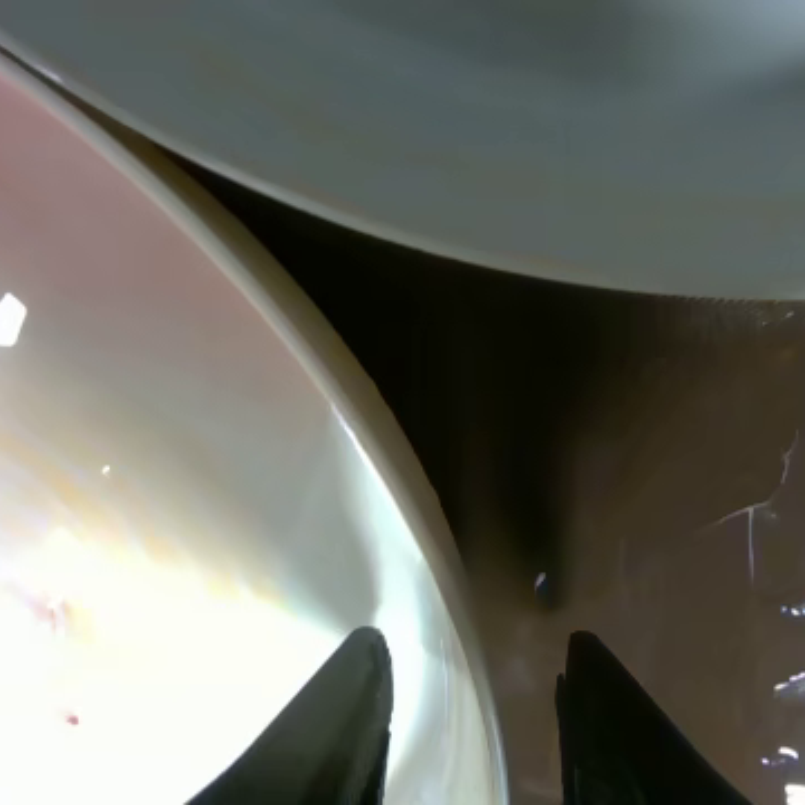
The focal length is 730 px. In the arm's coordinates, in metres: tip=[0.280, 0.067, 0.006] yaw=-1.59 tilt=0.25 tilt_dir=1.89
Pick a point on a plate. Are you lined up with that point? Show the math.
Plate: at (101, 510)
Spot straight below the gripper: (490, 595)
Gap right in the image ≈ -0.060 m
Gap up in the image ≈ 0.007 m
Image right, in the arm's axes = (cos(yaw), sin(yaw)) = (cos(-1.59), sin(-1.59)) = (-0.019, -1.000)
Image up, in the arm's axes = (-sin(yaw), cos(yaw)) = (1.000, -0.019)
Move = gap right * image right + gap up * image up = -0.060 * (-0.019, -1.000) + 0.007 * (1.000, -0.019) = (0.008, 0.060) m
Target = tip + move = (0.280, 0.067) + (0.008, 0.060) = (0.288, 0.127) m
Length of the move = sqrt(0.008^2 + 0.060^2) = 0.061 m
Lined up (within 0.02 m)? 0.061 >= 0.02, so no
